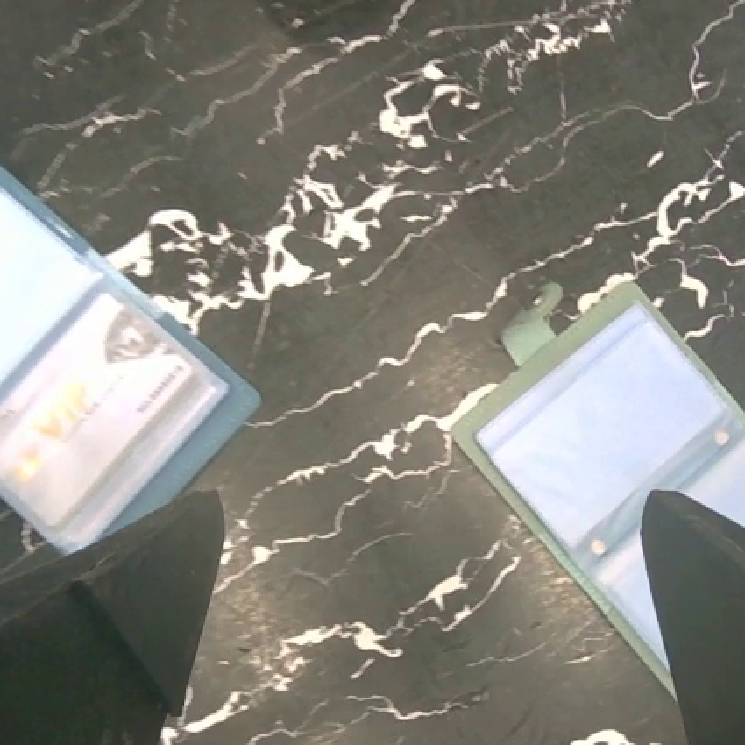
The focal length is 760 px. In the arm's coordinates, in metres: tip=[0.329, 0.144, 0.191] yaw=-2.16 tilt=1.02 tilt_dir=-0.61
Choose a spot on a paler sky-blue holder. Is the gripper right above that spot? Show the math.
Paler sky-blue holder: at (23, 353)
Where the gripper would land: (419, 513)
Error right in the image ≈ -0.165 m
Error up in the image ≈ 0.067 m
Image right, in the arm's axes = (cos(yaw), sin(yaw)) = (cos(-2.16), sin(-2.16)) = (-0.556, -0.831)
Image up, in the arm's axes = (-sin(yaw), cos(yaw)) = (0.831, -0.556)
Move = error right × image right + error up × image up = -0.165 × (-0.556, -0.831) + 0.067 × (0.831, -0.556) = (0.147, 0.100) m
New position = tip + move = (0.329, 0.144) + (0.147, 0.100) = (0.476, 0.244) m
Distance to move = √(0.147² + 0.100²) = 0.178 m
Lined up (within 0.02 m)? 0.178 ≥ 0.02, so no
